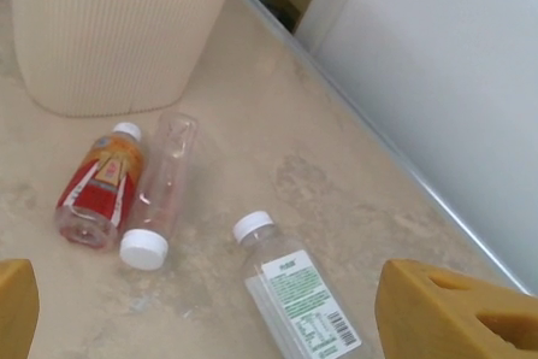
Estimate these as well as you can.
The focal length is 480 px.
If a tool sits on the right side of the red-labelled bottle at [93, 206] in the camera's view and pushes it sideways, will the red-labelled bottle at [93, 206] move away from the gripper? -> yes
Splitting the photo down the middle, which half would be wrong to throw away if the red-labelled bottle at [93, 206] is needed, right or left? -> left
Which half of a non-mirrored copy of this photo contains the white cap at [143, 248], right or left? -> left
